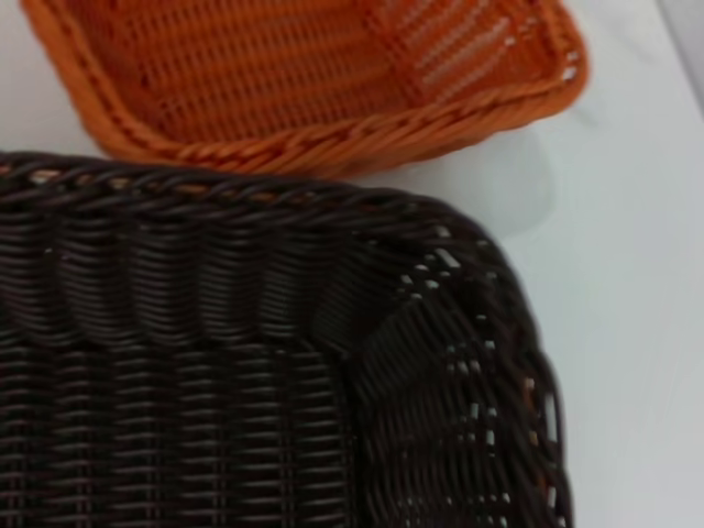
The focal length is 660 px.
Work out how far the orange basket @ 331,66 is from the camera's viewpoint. About 32.8 cm
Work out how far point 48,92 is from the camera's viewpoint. About 28.8 cm
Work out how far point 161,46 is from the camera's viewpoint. About 30.4 cm
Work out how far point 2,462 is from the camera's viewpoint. About 22.5 cm
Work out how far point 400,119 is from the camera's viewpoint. About 24.7 cm
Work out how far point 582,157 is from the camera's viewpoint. About 37.3 cm
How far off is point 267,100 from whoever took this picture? About 31.0 cm
